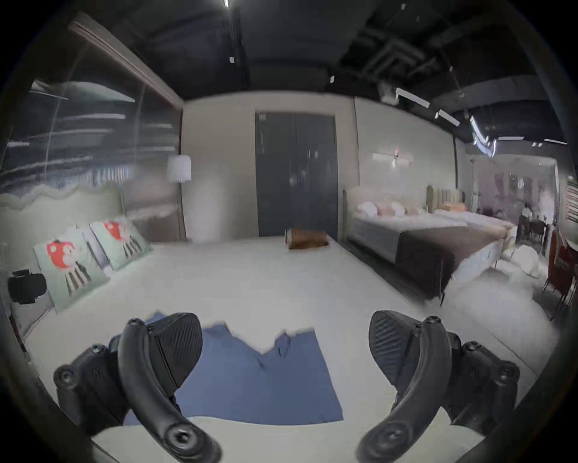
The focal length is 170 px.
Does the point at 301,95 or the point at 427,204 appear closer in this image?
the point at 301,95

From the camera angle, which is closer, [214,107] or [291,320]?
[291,320]

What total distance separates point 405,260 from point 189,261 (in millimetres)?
1879

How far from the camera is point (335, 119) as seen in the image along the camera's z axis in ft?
8.745

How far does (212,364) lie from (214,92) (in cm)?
372.1

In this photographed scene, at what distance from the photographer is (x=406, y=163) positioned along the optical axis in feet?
9.792

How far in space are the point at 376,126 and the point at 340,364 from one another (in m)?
3.843

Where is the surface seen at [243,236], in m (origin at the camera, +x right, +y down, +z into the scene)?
(-0.803, 0.074, 2.954)

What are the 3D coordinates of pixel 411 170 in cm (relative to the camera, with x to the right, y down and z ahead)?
(271.6, -138.6, 302.7)

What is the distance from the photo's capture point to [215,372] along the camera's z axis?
10.73 inches

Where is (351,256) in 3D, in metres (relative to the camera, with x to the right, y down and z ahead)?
(0.362, 0.139, 0.941)

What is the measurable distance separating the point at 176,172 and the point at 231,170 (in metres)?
0.999

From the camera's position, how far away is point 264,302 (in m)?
0.559

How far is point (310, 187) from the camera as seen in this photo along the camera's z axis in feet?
9.595

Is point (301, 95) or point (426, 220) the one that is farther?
point (301, 95)

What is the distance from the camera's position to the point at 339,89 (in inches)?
99.81

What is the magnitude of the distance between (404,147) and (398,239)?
268.9cm

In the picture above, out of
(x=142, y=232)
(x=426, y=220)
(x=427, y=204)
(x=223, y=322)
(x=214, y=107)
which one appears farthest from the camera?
(x=427, y=204)

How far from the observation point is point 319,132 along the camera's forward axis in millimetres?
2707

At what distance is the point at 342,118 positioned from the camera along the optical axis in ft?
8.755

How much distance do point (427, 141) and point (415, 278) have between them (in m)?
3.834

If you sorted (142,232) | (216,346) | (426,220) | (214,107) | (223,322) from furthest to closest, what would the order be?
(214,107) > (426,220) > (142,232) > (223,322) > (216,346)

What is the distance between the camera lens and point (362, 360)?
0.305 metres
